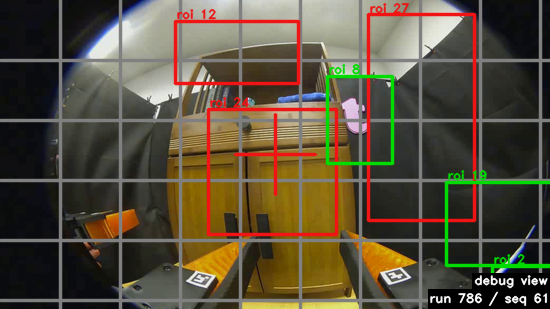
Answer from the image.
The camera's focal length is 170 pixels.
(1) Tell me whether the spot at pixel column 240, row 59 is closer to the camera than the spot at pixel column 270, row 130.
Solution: No
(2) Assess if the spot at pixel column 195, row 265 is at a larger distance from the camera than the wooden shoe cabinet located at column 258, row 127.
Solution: No
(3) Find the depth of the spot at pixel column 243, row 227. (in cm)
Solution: 42.4 centimetres.
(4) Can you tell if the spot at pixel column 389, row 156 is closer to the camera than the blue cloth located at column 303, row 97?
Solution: No
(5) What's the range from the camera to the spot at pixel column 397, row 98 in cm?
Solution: Looks like 107.9 centimetres.
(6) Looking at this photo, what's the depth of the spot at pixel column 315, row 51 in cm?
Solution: It's about 65.6 centimetres away.
